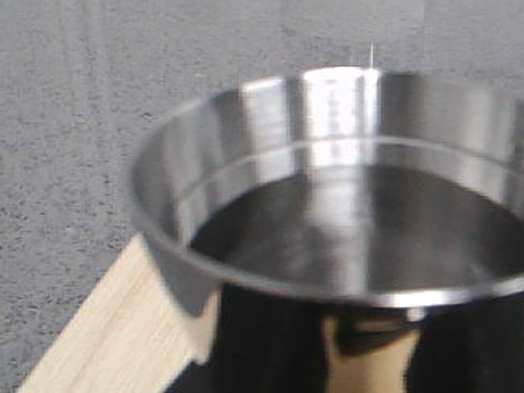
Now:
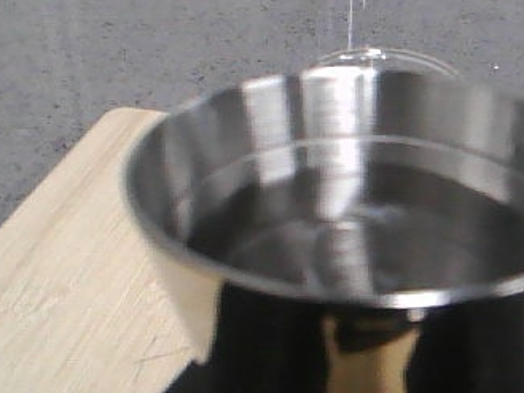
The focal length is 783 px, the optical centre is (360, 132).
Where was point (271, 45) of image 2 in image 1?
hidden
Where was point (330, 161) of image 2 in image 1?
moved
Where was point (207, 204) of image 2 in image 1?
moved
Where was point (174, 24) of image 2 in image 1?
hidden
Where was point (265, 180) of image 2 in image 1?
moved
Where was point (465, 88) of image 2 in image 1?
moved
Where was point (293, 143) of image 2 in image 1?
moved
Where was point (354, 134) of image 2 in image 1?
moved
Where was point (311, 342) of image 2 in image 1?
on the gripper
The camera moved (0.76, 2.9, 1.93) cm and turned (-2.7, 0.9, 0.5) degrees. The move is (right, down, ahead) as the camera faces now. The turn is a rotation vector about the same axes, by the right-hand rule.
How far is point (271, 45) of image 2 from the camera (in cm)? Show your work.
Same point in image 1: hidden, so can't triangulate
Depth ≈ 43.1 cm
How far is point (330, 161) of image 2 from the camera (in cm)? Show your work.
Same point in image 1: it moved, so can't triangulate
Depth ≈ 9.9 cm
